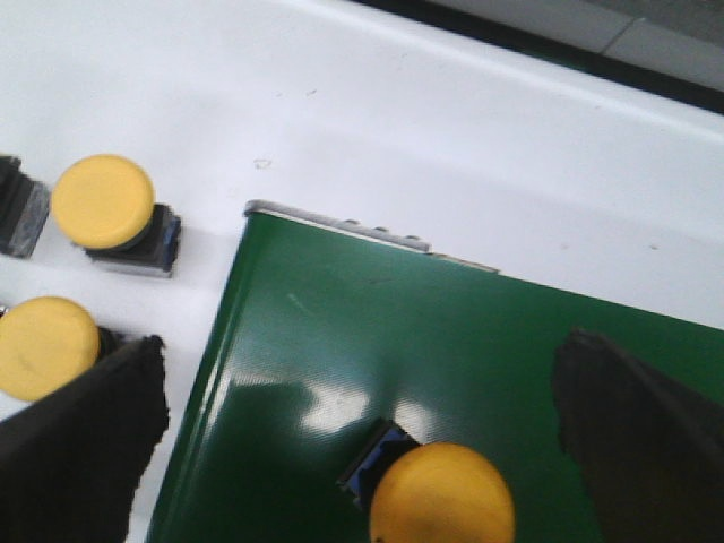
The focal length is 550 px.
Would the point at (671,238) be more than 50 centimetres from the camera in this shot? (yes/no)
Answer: no
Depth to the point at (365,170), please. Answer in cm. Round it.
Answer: I'd estimate 32 centimetres.
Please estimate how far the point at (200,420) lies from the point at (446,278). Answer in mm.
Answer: It comes to 111 millimetres.
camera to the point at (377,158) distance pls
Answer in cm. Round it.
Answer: About 32 centimetres from the camera.
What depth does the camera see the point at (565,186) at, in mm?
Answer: I'd say 330 millimetres.
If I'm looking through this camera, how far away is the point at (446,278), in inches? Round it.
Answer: It's about 9 inches away.
